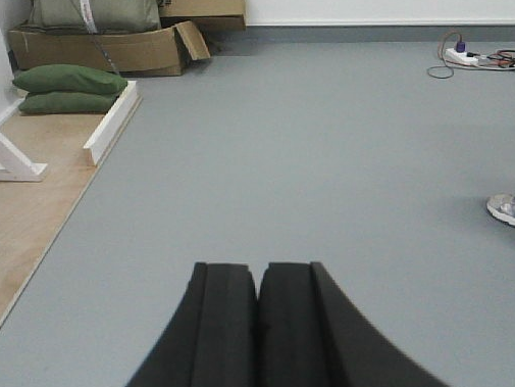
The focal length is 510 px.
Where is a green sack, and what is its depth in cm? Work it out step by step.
Position in the image: (52, 77)
Endpoints: (14, 77), (126, 80)
Size in the image = √((126 − 14)² + (80 − 77)²) = 112 px
Real size ≈ 48.1 cm
Depth = focal length × real size ÷ size in the image = 510 × 48.1 ÷ 112 = 219.0 cm
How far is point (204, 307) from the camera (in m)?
0.117
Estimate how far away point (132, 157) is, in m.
1.986
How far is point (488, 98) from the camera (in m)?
2.398
